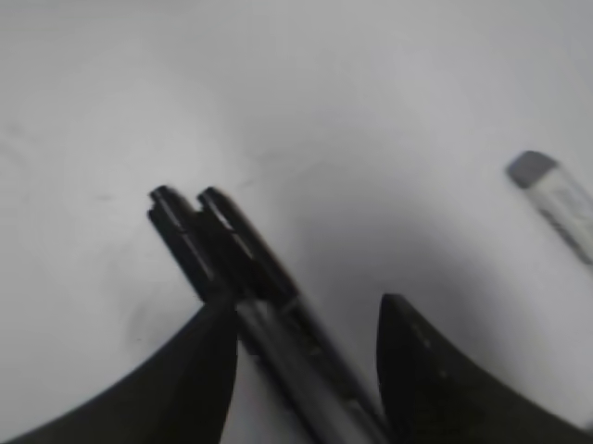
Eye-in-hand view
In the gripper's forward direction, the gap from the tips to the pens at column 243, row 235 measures 5 centimetres.
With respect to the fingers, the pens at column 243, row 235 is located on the left.
